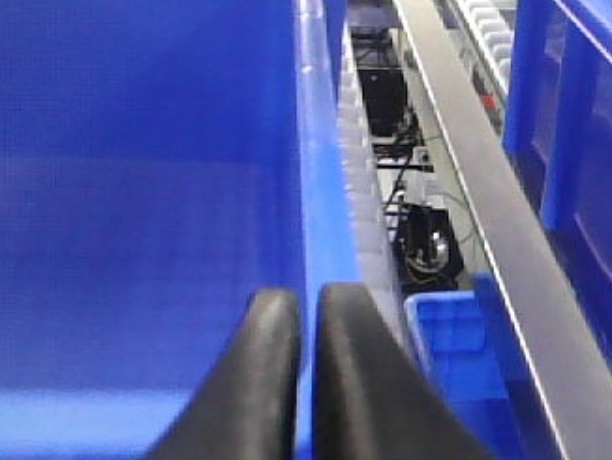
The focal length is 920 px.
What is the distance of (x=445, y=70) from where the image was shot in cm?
77.3

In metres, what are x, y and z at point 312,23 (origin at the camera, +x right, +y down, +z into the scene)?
(0.003, -0.097, 0.429)

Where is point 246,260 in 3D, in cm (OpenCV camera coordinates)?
(-3.3, 1.7, 52.3)

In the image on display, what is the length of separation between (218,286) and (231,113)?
0.490ft

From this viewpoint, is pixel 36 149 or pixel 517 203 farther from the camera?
pixel 36 149

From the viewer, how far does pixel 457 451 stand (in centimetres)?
8.3

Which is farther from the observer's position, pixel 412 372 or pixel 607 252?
pixel 607 252

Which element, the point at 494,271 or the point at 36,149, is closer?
the point at 494,271

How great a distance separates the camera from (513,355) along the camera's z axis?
1.393ft

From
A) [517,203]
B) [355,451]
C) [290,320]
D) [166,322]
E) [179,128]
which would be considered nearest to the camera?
[355,451]

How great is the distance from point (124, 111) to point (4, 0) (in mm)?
102

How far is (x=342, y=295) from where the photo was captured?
116 mm

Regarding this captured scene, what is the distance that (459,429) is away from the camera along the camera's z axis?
8.7 cm

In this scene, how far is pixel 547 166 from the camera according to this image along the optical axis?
548 mm

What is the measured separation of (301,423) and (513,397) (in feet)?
1.029

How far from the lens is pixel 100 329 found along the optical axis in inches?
18.33

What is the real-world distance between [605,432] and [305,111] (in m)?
0.169

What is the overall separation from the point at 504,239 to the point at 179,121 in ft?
0.744

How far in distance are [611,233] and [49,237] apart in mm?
308

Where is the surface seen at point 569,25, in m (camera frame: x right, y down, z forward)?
(0.145, -0.112, 0.500)

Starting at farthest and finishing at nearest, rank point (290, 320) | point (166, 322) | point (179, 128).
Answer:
point (179, 128) > point (166, 322) > point (290, 320)

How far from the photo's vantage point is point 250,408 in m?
0.088

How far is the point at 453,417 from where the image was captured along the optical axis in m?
0.089
